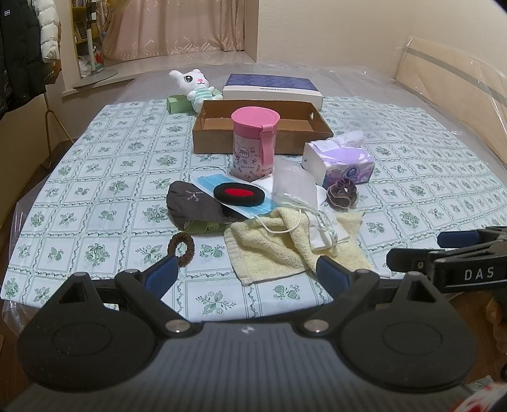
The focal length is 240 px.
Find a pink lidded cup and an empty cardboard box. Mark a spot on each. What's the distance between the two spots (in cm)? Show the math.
Pink lidded cup: pixel (253, 143), depth ≈ 42.3 cm
Empty cardboard box: pixel (214, 138), depth ≈ 52.9 cm
Difference across the image ≈ 9.6 cm
Depth difference = 52.9 - 42.3 = 10.6 cm
Distance = sqrt(difference across the image^2 + depth difference^2) = sqrt(9.6^2 + 10.6^2) = 14.3 cm
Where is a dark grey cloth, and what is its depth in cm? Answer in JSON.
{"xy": [193, 206], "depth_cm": 38.0}
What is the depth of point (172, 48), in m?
1.829
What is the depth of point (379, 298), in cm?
8.1
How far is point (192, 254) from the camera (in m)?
0.356
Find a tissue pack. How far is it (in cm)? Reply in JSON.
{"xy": [339, 165], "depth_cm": 43.9}
